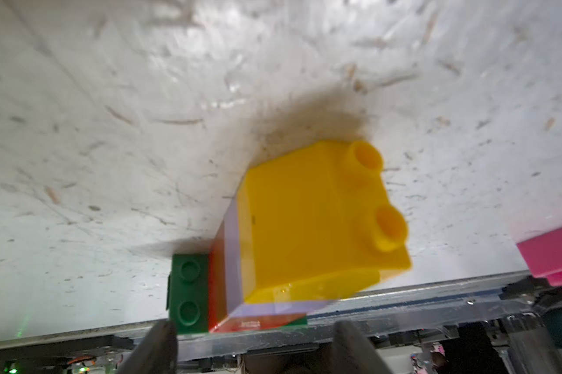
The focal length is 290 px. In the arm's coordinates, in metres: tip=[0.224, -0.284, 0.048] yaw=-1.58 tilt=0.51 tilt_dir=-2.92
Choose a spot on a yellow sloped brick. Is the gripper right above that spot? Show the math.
Yellow sloped brick: at (309, 227)
Spot straight below the gripper: (243, 226)
Error right in the picture ≈ 0.016 m
Error up in the picture ≈ 0.043 m
Picture right, in the arm's axes = (cos(yaw), sin(yaw)) = (cos(-1.58), sin(-1.58)) = (-0.009, -1.000)
Picture up, in the arm's axes = (-sin(yaw), cos(yaw)) = (1.000, -0.009)
Move = error right × picture right + error up × picture up = 0.016 × (-0.009, -1.000) + 0.043 × (1.000, -0.009) = (0.043, -0.016) m
Target = tip + move = (0.224, -0.284) + (0.043, -0.016) = (0.267, -0.300) m
Distance to move = √(0.043² + (-0.016)²) = 0.046 m
Lined up (within 0.02 m)? 0.046 ≥ 0.02, so no
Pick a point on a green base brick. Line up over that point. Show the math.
Green base brick: at (189, 294)
Spot straight below the gripper: (243, 226)
Error right in the picture ≈ -0.026 m
Error up in the picture ≈ -0.025 m
Picture right, in the arm's axes = (cos(yaw), sin(yaw)) = (cos(-1.58), sin(-1.58)) = (-0.009, -1.000)
Picture up, in the arm's axes = (-sin(yaw), cos(yaw)) = (1.000, -0.009)
Move = error right × picture right + error up × picture up = -0.026 × (-0.009, -1.000) + (-0.025) × (1.000, -0.009) = (-0.025, 0.026) m
Target = tip + move = (0.224, -0.284) + (-0.025, 0.026) = (0.199, -0.258) m
Distance to move = √((-0.025)² + 0.026²) = 0.036 m
Lined up before the move (within 0.02 m)? 0.036 ≥ 0.02, so no
